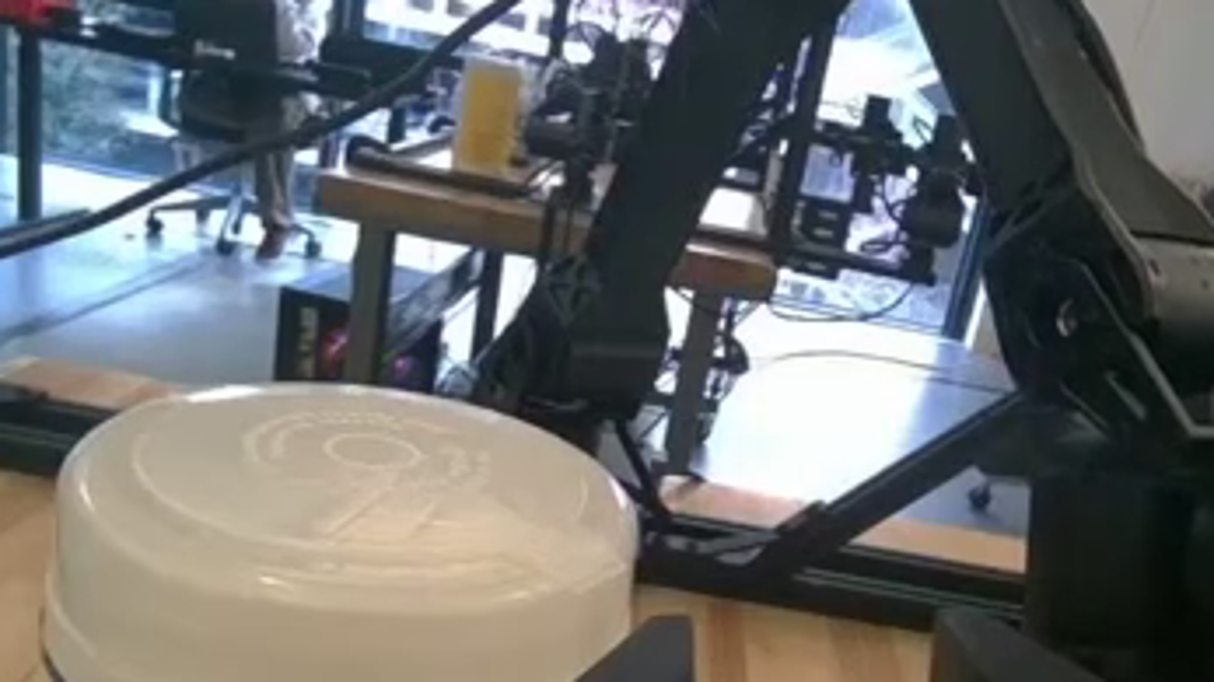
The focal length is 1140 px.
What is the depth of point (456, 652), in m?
0.181
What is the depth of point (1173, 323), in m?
0.331
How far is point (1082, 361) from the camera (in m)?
0.335
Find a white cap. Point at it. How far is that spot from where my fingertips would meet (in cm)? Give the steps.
Where the fingertips would meet: pixel (825, 656), depth ≈ 11.0 cm
White cap: pixel (344, 557), depth ≈ 17.9 cm
Ahead = object depth - fingertip depth = 17.9 - 11.0 = 6.9 cm
Right of the fingertips ≈ -7.0 cm
Down from the fingertips ≈ -0.3 cm
Straight-line distance = sqrt(ahead^2 + right^2 + down^2) = sqrt(6.9^2 + (-7.0)^2 + (-0.3)^2) = 9.8 cm
